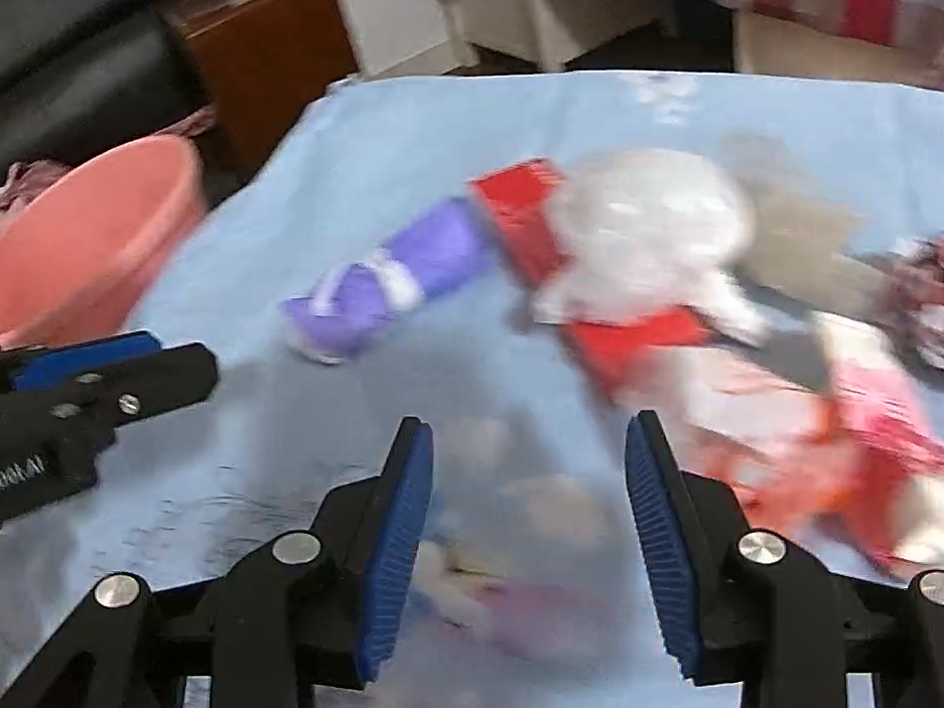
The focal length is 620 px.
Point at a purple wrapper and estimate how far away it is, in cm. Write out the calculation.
Location: (443, 250)
Edge pixels: (294, 344), (483, 225)
Apparent span = sqrt((483 - 294)^2 + (344 - 225)^2) = 223 px
True span ≈ 10.2 cm
Distance = focal length * true span / apparent span = 620 * 10.2 / 223 = 28.4 cm
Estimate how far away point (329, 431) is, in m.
0.236
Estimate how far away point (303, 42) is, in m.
0.643
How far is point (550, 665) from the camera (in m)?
0.157
